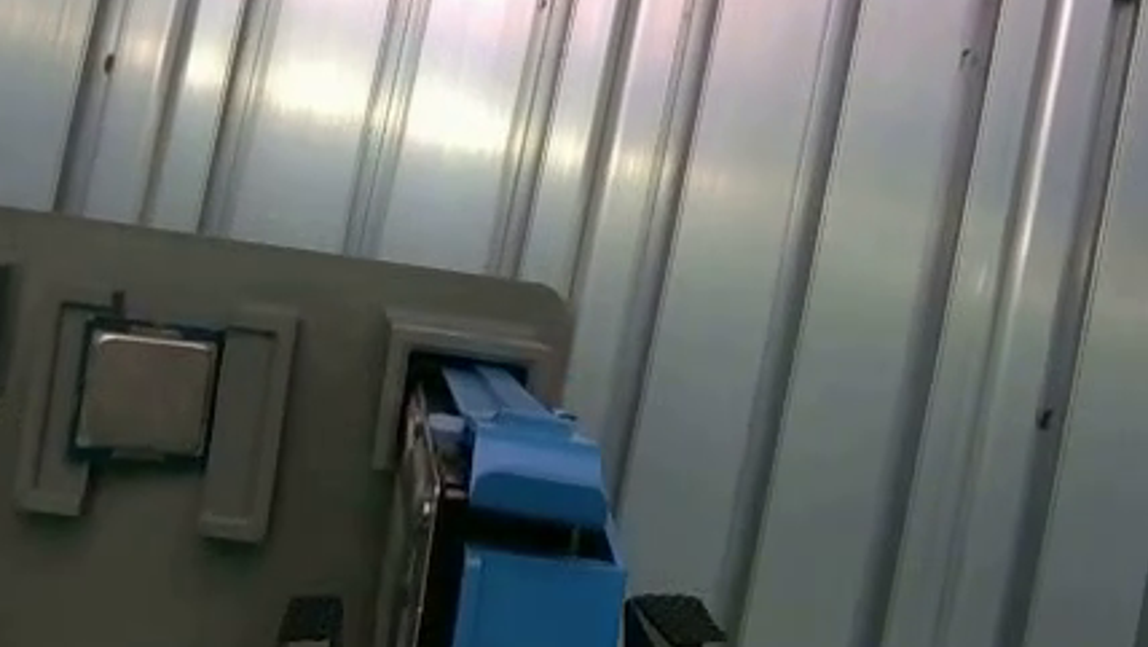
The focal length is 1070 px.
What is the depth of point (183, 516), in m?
0.280
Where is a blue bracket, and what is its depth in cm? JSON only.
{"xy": [540, 613], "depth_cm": 13.1}
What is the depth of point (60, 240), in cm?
28.2
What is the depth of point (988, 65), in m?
0.302
